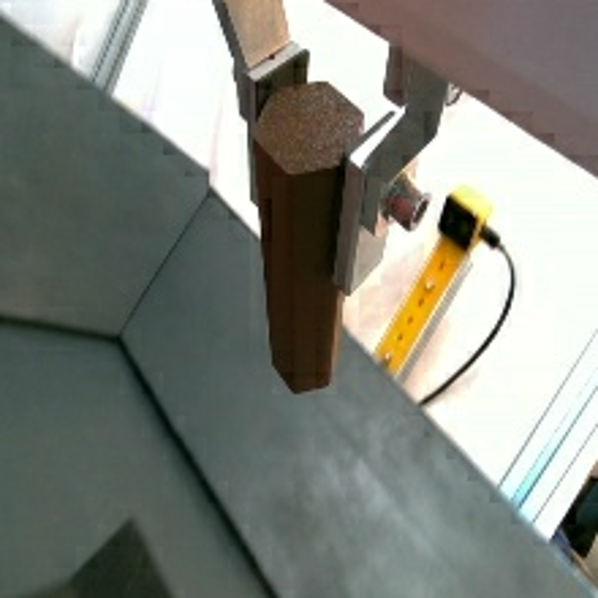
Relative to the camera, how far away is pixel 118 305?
459mm

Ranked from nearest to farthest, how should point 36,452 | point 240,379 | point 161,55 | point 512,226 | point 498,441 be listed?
point 36,452 < point 240,379 < point 498,441 < point 512,226 < point 161,55

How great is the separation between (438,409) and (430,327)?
2.97 inches

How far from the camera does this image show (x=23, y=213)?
0.376 meters

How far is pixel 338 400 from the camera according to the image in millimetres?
432

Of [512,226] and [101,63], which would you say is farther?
[101,63]

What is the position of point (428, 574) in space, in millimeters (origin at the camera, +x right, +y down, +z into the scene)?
(106, 170, 348)

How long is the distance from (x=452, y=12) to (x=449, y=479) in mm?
380

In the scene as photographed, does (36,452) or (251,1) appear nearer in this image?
(251,1)

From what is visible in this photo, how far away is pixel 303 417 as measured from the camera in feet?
1.375

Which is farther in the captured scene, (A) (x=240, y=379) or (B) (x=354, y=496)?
(A) (x=240, y=379)

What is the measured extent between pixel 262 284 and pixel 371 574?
0.880ft

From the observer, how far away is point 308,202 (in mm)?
120

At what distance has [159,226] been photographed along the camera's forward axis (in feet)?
1.702

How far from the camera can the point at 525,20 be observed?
0.211 feet

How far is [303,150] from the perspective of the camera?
11.9 cm

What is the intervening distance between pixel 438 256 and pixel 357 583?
0.290 meters

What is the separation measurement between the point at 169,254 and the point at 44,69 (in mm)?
196

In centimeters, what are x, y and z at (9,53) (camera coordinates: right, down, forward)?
(-26.3, -16.8, 37.8)

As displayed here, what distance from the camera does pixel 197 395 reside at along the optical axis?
42.3cm

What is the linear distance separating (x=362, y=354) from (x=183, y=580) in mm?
254

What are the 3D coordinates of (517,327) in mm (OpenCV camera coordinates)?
(253, 25, 497)

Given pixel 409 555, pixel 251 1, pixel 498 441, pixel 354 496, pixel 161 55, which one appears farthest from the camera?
pixel 161 55
